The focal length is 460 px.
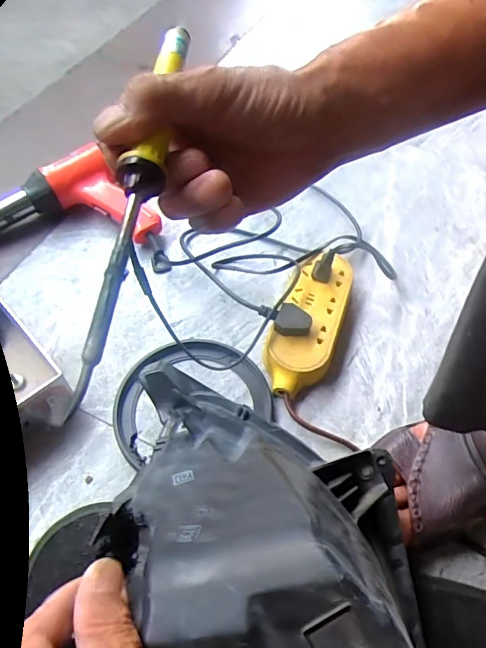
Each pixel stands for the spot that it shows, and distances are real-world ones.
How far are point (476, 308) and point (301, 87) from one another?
0.15 m

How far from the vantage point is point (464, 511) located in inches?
15.32

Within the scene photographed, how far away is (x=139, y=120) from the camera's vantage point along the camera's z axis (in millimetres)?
215

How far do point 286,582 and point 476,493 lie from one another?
261 mm

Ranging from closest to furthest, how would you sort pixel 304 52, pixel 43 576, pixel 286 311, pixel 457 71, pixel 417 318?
pixel 457 71 → pixel 43 576 → pixel 286 311 → pixel 417 318 → pixel 304 52

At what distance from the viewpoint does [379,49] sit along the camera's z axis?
0.845 feet

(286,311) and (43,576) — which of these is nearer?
(43,576)

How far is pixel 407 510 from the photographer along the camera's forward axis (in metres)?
0.40

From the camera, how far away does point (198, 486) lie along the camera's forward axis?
0.27m

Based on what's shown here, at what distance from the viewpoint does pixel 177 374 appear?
0.38 metres

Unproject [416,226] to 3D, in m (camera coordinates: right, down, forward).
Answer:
(0.241, -0.136, 0.644)

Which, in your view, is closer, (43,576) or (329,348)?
(43,576)

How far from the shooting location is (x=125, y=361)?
506 mm

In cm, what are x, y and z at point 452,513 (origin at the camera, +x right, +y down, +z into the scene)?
(17.6, 15.9, 38.9)

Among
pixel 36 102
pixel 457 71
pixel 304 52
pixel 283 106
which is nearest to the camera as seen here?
pixel 283 106

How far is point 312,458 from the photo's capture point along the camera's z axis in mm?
363

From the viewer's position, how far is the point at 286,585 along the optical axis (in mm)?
198

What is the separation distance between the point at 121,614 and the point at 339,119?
26.7 cm

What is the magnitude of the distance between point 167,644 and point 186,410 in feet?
0.61

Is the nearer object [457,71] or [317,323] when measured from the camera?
[457,71]

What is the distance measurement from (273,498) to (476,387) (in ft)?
0.53

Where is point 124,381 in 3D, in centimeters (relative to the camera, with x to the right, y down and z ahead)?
(-12.5, 6.1, 48.8)

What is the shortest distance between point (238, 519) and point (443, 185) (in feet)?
2.08
